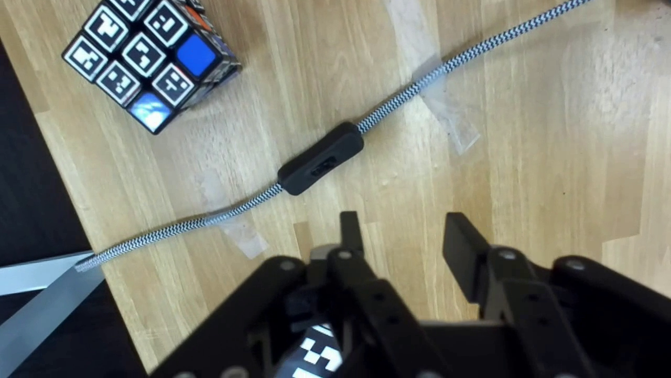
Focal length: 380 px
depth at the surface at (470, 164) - 26 cm
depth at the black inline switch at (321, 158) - 23 cm
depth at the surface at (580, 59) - 24 cm
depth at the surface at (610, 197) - 27 cm
